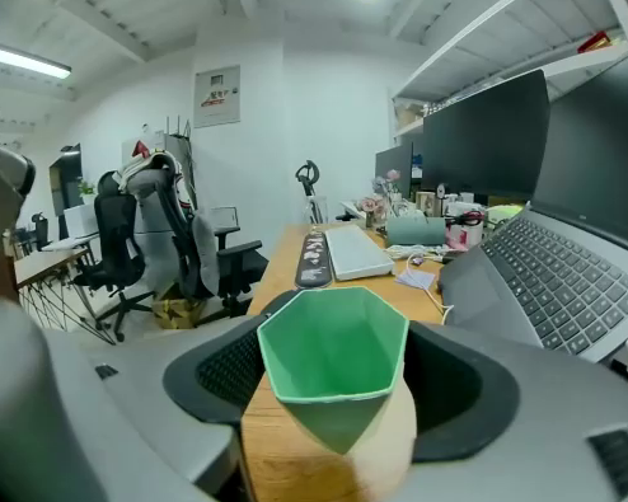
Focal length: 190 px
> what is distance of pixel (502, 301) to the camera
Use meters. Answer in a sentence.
Pixel (502, 301) has a depth from the camera of 0.180 m.
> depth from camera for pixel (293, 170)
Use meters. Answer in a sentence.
Pixel (293, 170) is at a depth of 1.749 m.
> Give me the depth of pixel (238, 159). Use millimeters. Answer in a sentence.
Pixel (238, 159) appears at a camera distance of 1605 mm.
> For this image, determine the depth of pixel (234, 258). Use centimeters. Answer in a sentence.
Pixel (234, 258) is at a depth of 99.2 cm.
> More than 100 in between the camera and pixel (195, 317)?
no
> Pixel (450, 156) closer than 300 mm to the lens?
no
